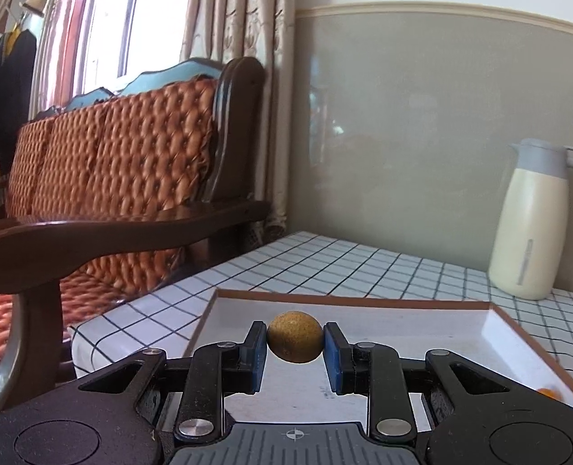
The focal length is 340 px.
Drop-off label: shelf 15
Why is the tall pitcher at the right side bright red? The pitcher on the right isn't red; it's a pale cream colour.
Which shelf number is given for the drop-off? Shelf 15.
Find the real distance, not the image one, between the spot at pixel x=91, y=127 and the spot at pixel x=396, y=151. Use centimetres. It's about 94.0 cm.
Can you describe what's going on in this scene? A black two-fingered gripper is holding a round brownish object above a white, open container with a brown rim. The container sits on a white tiled surface with a pale pitcher to the right. On the left is a dark wooden seat with a tufted brown back, near a curtained window.
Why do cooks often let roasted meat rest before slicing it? Resting helps the meat hold on to its juices, so less runs out when it's cut.
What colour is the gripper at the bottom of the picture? The gripper is black.
